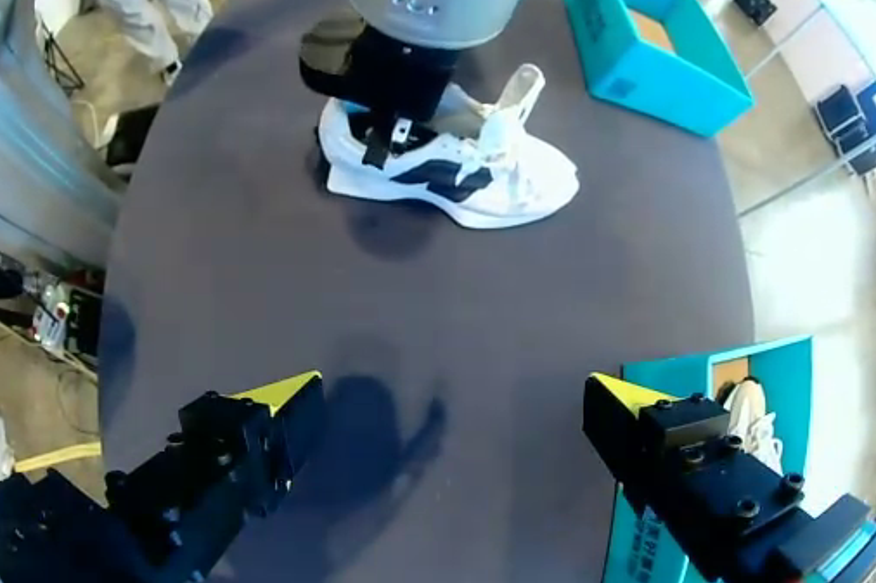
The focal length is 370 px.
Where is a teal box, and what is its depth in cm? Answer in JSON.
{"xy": [693, 89], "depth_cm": 46.1}
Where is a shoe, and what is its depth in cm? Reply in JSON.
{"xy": [470, 163], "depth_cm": 34.1}
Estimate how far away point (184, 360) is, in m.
0.294
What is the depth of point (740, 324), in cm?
47.5
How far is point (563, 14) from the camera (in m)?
0.587
